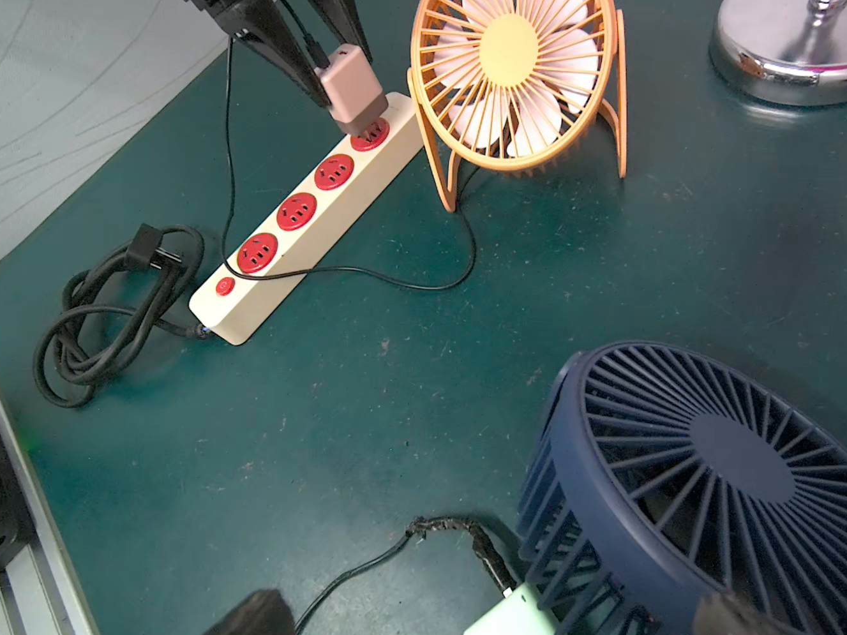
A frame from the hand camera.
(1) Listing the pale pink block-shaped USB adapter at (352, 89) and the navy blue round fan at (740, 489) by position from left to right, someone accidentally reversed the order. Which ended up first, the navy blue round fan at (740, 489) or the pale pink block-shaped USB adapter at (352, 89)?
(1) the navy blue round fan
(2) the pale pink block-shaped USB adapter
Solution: 1
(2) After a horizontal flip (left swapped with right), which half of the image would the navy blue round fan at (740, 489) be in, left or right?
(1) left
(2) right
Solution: 1
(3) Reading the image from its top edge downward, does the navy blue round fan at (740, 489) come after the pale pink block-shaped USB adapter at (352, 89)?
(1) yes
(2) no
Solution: 1
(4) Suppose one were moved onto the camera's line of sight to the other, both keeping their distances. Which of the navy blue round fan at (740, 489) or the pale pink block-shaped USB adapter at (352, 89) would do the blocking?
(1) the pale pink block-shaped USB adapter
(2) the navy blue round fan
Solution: 2
